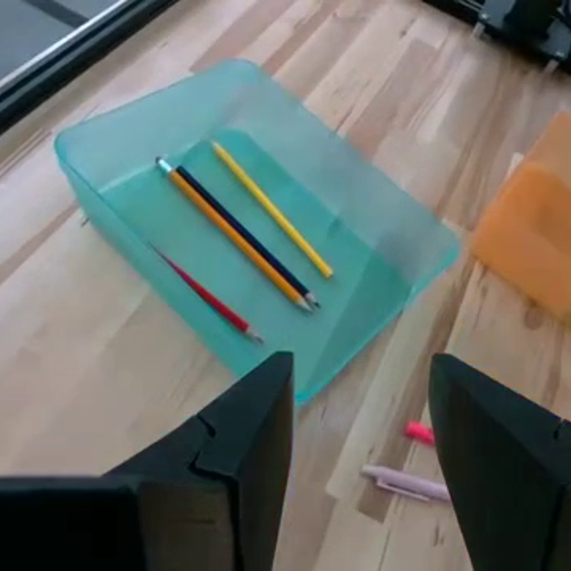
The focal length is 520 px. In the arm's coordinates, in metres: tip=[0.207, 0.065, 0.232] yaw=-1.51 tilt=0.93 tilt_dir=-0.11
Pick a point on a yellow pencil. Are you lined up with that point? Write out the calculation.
Yellow pencil: at (219, 151)
Spot straight below the gripper: (252, 531)
Offset right in the picture ≈ -0.053 m
Offset up in the picture ≈ 0.313 m
Picture right, in the arm's axes = (cos(yaw), sin(yaw)) = (cos(-1.51), sin(-1.51)) = (0.061, -0.998)
Picture up, in the arm's axes = (-sin(yaw), cos(yaw)) = (0.998, 0.061)
Move = offset right × picture right + offset up × picture up = -0.053 × (0.061, -0.998) + 0.313 × (0.998, 0.061) = (0.309, 0.072) m
Goal = tip + move = (0.207, 0.065) + (0.309, 0.072) = (0.516, 0.137) m
Length of the move = √(0.309² + 0.072²) = 0.317 m
Lined up (within 0.02 m)? 0.317 ≥ 0.02, so no
